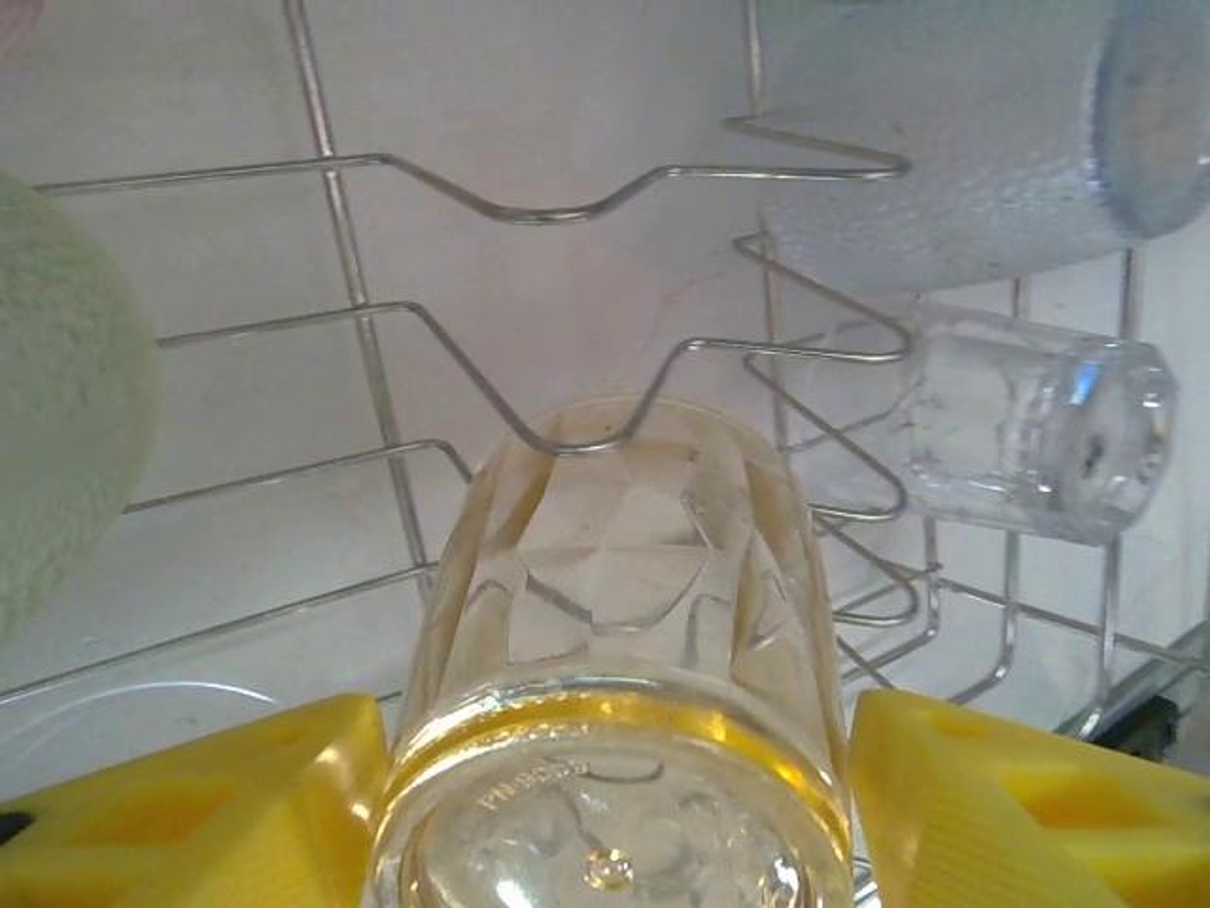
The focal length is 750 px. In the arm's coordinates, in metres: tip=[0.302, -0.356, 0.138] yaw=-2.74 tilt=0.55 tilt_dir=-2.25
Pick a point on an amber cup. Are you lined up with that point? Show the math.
Amber cup: pixel (605, 700)
Spot straight below the gripper: (618, 729)
Error right in the image ≈ -0.009 m
Error up in the image ≈ 0.015 m
Image right, in the arm's axes = (cos(yaw), sin(yaw)) = (cos(-2.74), sin(-2.74)) = (-0.920, -0.391)
Image up, in the arm's axes = (-sin(yaw), cos(yaw)) = (0.391, -0.920)
Move = error right × image right + error up × image up = -0.009 × (-0.920, -0.391) + 0.015 × (0.391, -0.920) = (0.014, -0.010) m
Target = tip + move = (0.302, -0.356) + (0.014, -0.010) = (0.316, -0.366) m
Length of the move = √(0.014² + (-0.010)²) = 0.017 m
Lined up (within 0.02 m)? 0.017 < 0.02, so yes
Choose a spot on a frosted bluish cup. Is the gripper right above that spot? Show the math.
Frosted bluish cup: pixel (965, 133)
Spot straight below the gripper: (618, 729)
Error right in the image ≈ 0.095 m
Error up in the image ≈ 0.085 m
Image right, in the arm's axes = (cos(yaw), sin(yaw)) = (cos(-2.74), sin(-2.74)) = (-0.920, -0.391)
Image up, in the arm's axes = (-sin(yaw), cos(yaw)) = (0.391, -0.920)
Move = error right × image right + error up × image up = 0.095 × (-0.920, -0.391) + 0.085 × (0.391, -0.920) = (-0.054, -0.115) m
Target = tip + move = (0.302, -0.356) + (-0.054, -0.115) = (0.248, -0.471) m
Length of the move = √((-0.054)² + (-0.115)²) = 0.127 m
Lined up (within 0.02 m)? 0.127 ≥ 0.02, so no
